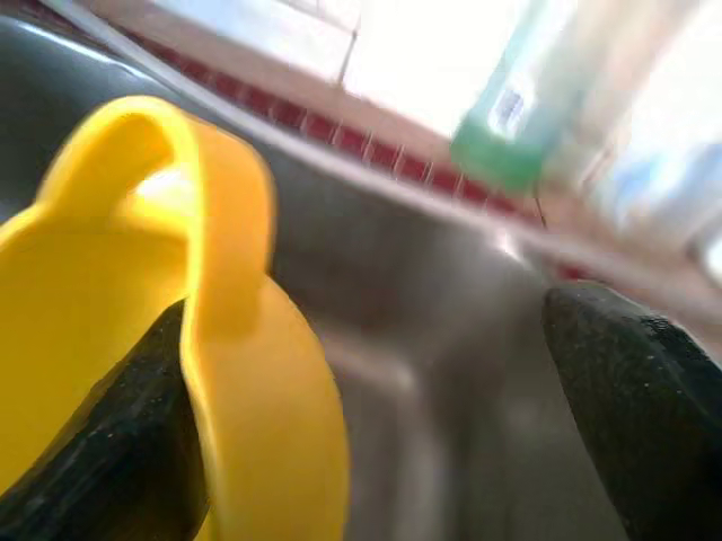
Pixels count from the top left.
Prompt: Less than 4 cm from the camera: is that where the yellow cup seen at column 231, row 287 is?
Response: no

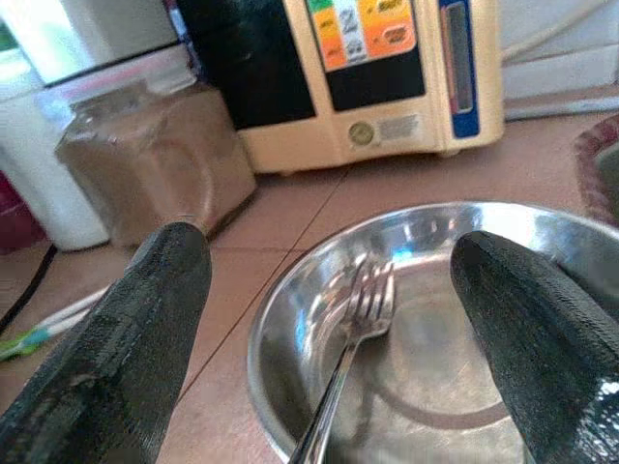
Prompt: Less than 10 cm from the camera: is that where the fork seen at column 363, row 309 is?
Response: no

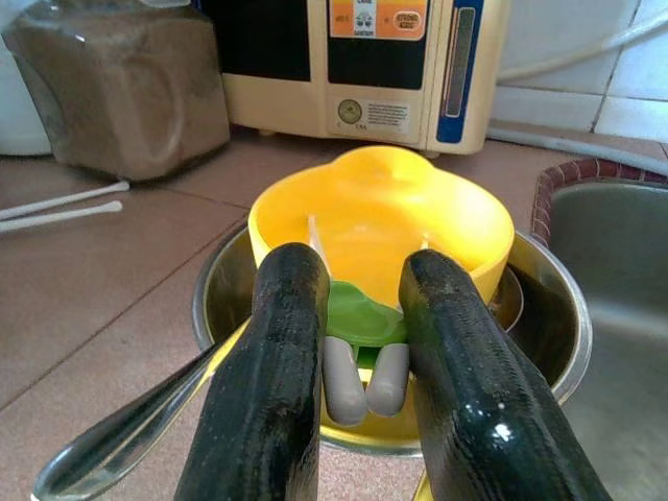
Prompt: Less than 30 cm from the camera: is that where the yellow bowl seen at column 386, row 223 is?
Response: yes

